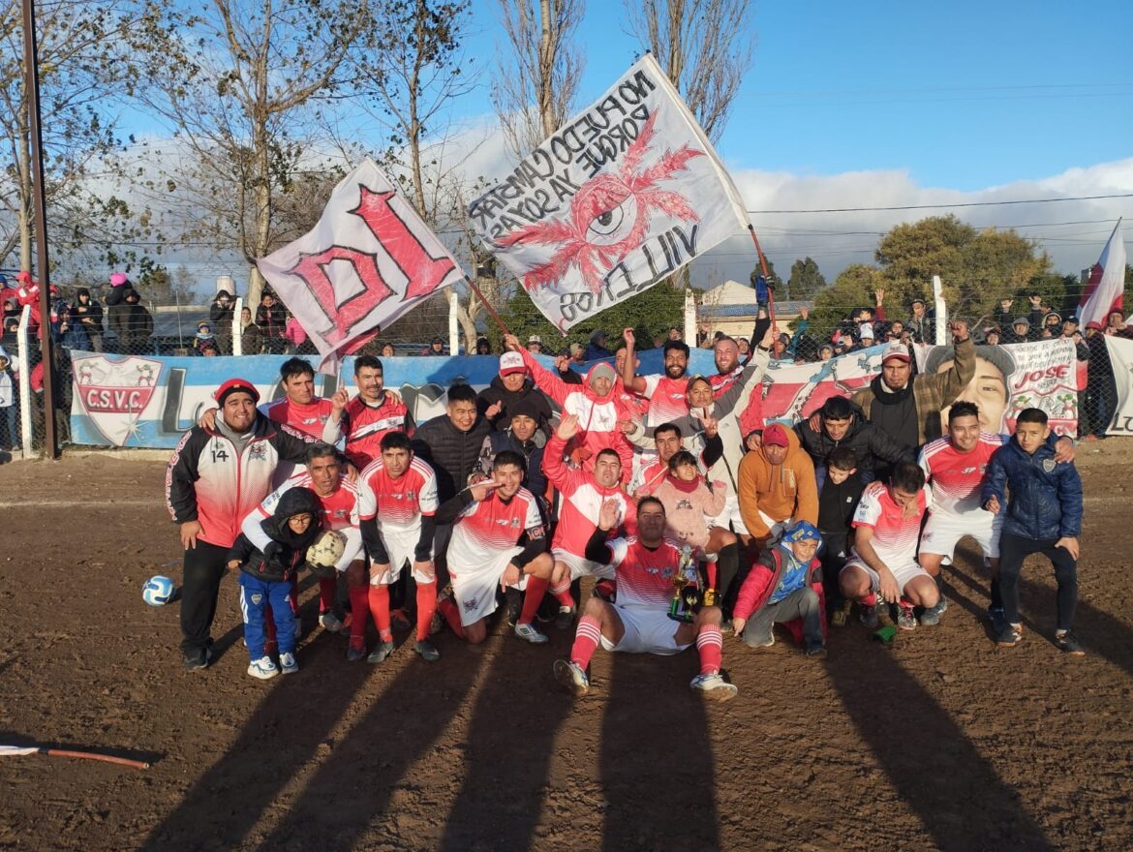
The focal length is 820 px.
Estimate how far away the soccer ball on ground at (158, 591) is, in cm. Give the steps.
Opposite edges: (142, 591), (174, 591)
Physical size ≈ 26.7 cm
Size in pixels = 174 − 142 = 32 px
Depth = focal length × physical size / size in pixels = 820 × 26.7 / 32 = 684.2 cm
